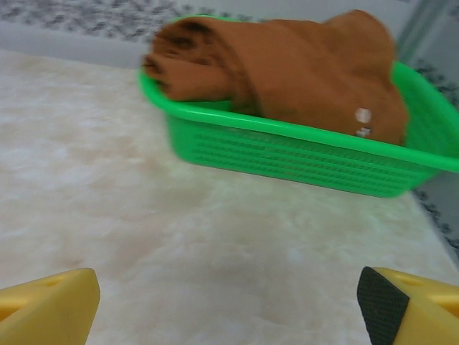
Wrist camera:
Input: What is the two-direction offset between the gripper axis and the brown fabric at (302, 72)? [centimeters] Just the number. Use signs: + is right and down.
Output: 6.6, -4.6
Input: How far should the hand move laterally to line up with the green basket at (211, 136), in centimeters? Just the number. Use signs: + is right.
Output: -1.8
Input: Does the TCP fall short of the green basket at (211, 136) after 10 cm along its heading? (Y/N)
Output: Y
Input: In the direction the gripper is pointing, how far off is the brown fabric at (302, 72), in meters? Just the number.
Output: 0.201
